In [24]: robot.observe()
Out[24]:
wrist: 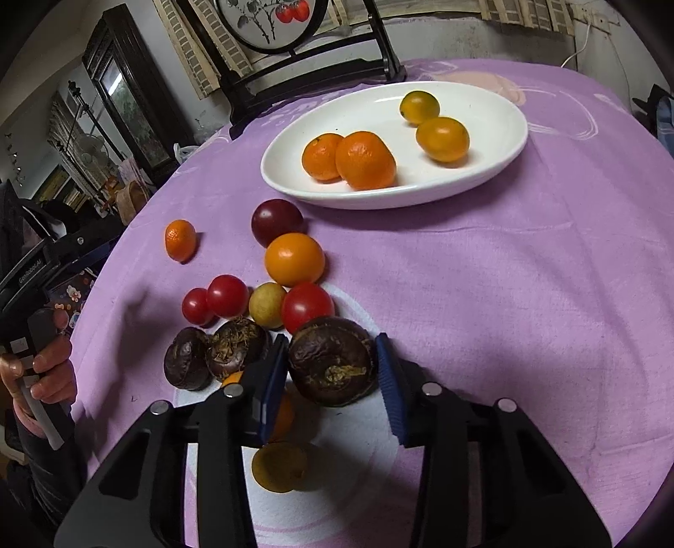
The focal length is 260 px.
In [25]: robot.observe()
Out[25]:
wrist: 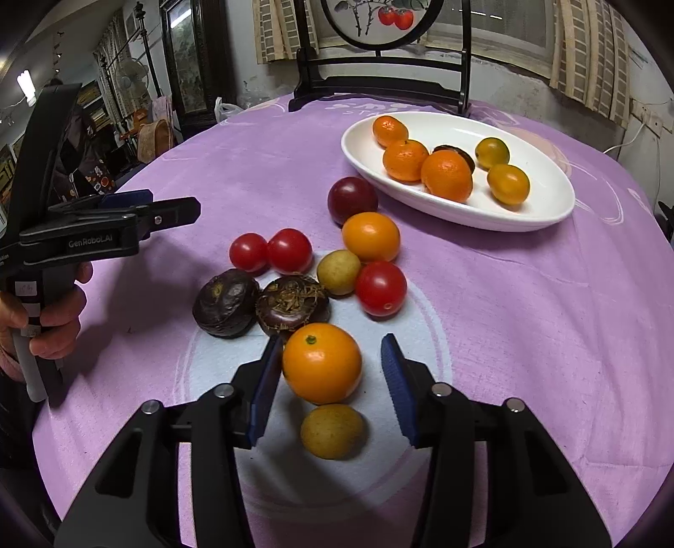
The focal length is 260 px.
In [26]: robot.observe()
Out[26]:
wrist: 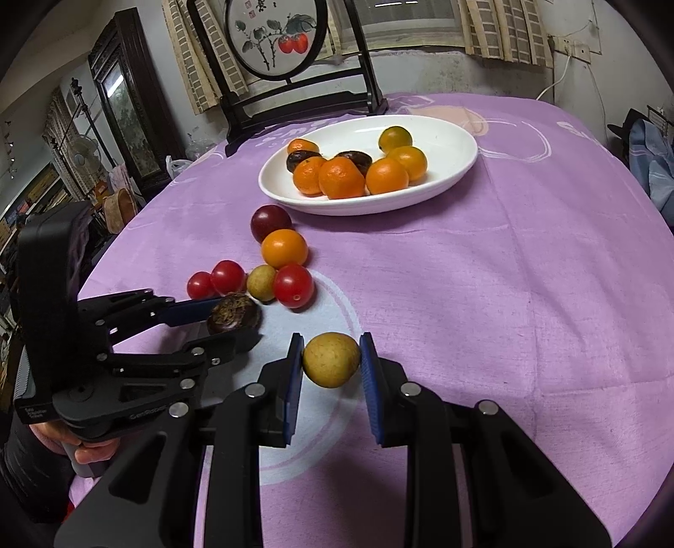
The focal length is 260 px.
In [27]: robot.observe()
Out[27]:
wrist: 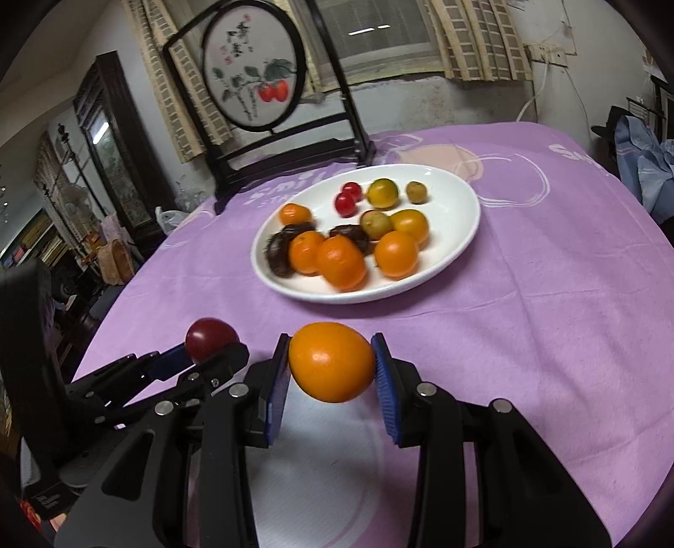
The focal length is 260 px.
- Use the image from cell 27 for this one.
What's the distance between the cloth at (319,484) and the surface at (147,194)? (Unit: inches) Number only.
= 65.4
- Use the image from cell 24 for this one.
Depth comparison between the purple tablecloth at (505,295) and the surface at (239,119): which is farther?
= surface at (239,119)
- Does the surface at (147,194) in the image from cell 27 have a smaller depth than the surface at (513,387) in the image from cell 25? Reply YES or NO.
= NO
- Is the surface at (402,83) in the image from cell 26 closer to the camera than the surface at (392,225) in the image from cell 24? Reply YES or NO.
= NO
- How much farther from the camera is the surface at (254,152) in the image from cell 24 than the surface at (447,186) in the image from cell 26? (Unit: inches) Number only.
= 5.7
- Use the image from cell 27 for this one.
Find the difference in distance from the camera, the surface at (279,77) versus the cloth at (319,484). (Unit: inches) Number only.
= 8.7
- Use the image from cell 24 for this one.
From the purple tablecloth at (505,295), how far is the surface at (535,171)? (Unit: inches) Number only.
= 4.8
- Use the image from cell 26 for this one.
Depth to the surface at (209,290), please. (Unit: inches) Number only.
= 8.0
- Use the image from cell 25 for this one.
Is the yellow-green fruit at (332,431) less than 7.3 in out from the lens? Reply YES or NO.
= YES
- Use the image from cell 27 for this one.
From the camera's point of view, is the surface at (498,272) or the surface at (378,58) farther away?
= surface at (378,58)
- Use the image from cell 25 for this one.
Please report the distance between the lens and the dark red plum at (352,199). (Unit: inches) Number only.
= 7.0
